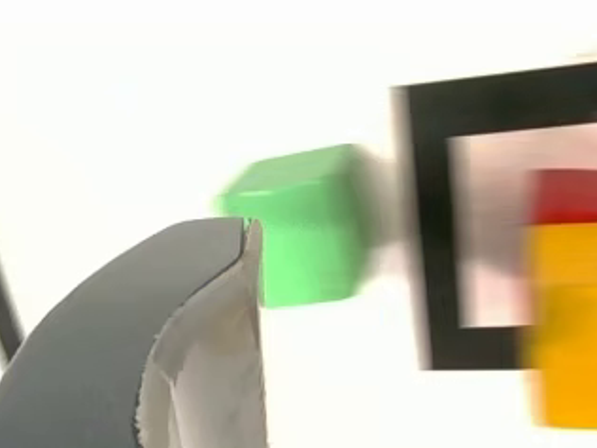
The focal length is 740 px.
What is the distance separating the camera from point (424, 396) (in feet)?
0.933

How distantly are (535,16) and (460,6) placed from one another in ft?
0.073

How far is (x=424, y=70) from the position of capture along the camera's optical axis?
242mm

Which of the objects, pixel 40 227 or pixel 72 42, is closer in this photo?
pixel 72 42

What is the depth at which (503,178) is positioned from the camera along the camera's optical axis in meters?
0.248

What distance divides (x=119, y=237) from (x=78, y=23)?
0.080 metres

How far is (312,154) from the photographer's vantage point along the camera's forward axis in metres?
0.252

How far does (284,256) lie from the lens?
230mm

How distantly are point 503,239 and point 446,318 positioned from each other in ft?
0.119

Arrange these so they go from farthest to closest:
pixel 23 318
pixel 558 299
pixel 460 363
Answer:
pixel 23 318 > pixel 460 363 > pixel 558 299

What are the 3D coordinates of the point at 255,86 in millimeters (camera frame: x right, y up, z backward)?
(-15, 46, -255)

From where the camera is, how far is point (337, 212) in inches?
8.78

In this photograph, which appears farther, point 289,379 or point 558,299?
point 289,379

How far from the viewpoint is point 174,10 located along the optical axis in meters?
0.252

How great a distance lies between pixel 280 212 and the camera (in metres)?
0.225

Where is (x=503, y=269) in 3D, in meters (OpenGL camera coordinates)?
(0.071, -0.016, -0.259)

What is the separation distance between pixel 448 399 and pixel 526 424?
0.030m

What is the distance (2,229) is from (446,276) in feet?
0.586

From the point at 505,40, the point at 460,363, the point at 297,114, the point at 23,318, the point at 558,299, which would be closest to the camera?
the point at 558,299

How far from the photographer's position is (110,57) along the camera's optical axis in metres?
0.262

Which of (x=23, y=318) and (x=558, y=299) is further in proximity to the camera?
(x=23, y=318)

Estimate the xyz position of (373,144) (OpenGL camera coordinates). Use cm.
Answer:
(2.5, 2.6, -25.3)

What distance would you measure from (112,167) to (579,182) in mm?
162
